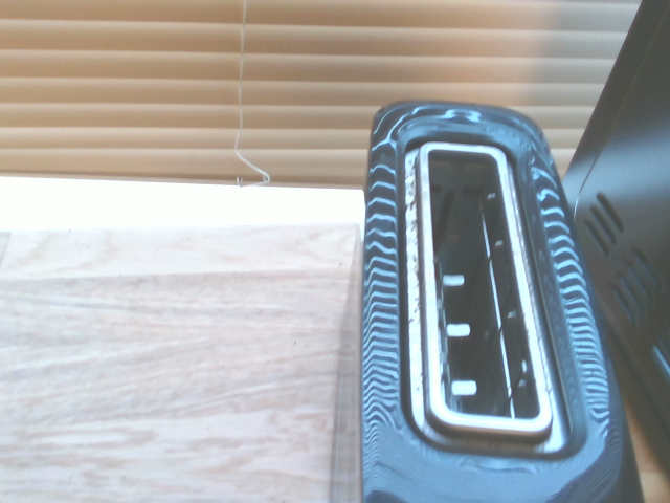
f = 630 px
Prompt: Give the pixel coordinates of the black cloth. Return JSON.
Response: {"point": null}

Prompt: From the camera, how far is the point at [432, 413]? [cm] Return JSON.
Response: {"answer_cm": 18.9}

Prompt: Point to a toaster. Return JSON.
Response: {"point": [483, 305]}

